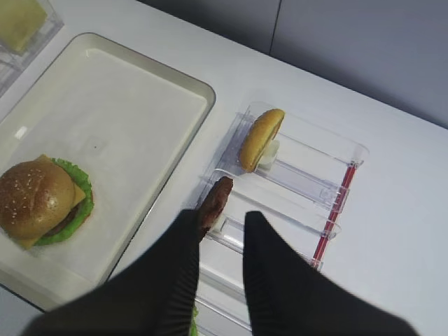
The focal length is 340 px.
Input: In gripper-forward terms, how far away is the bun at x=263, y=131 from the tips? Tell me briefly.
Output: Around 29.2 cm forward.
Input: After going 77 cm forward, am I still short of the red strip? Return a boolean.
Output: False
Input: Gripper needs to go left or right to reach the red strip? Tell me briefly.
Output: The red strip? right.
Input: How far across, left or right, is the bun at x=263, y=131 from the jaws? Tell me briefly.
Output: About 4.8 cm to the right, I think.
